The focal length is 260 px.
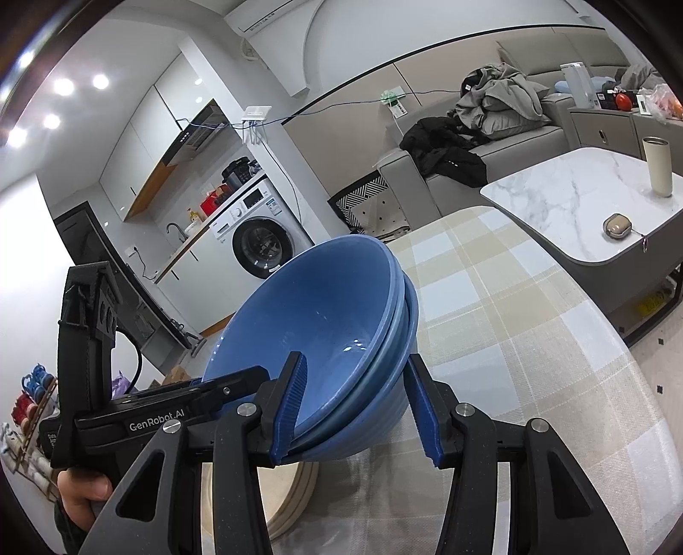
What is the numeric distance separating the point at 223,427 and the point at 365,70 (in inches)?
98.84

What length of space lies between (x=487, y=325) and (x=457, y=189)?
4.462ft

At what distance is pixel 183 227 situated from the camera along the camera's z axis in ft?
8.500

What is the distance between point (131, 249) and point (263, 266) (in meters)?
1.903

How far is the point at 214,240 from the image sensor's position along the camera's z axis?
2.018m

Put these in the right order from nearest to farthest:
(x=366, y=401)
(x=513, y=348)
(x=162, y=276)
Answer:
(x=366, y=401) → (x=513, y=348) → (x=162, y=276)

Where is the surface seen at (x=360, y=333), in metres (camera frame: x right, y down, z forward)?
(0.006, 0.031, 0.203)

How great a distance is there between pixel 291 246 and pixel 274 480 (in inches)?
70.41

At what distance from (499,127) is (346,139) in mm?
1284

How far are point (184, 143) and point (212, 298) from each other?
5.170 ft

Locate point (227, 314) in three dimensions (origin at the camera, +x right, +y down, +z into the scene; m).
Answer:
(-1.317, 0.218, 2.511)

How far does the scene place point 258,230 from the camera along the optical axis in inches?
76.76

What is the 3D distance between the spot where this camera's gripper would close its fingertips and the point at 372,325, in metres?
0.066

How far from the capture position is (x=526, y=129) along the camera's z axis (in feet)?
3.888

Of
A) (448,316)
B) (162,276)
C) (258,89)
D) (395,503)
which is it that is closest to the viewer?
(395,503)

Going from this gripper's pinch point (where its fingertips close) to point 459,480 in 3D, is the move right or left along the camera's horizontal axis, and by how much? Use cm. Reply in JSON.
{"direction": "right", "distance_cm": 2.6}

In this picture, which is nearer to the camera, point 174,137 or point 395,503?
point 395,503

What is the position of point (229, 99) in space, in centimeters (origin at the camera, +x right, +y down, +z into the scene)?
(-87.5, -137.4, 131.6)

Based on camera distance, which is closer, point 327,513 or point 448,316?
point 327,513

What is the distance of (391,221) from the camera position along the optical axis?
7.593ft

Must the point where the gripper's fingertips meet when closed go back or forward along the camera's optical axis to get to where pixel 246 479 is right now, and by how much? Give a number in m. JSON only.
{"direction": "back", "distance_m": 0.081}

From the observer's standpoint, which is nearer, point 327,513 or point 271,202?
point 327,513

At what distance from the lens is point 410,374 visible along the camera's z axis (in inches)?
4.24

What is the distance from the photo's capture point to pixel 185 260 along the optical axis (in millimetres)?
2178

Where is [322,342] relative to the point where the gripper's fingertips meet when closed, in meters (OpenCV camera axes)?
(-0.026, 0.005, 0.087)

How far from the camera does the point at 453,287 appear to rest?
35.7cm

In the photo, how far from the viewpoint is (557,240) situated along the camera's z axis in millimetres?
418
